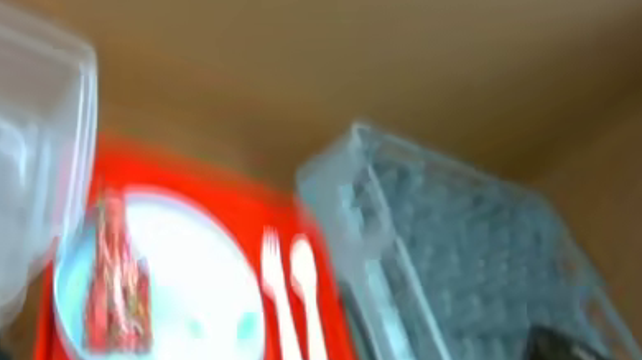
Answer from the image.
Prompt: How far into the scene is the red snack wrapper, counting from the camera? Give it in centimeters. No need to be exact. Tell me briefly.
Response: 40 cm from the camera.

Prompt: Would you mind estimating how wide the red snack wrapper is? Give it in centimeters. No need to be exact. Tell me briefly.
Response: 4 cm or so.

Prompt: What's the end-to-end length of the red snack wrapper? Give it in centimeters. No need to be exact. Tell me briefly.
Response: Around 13 cm long.

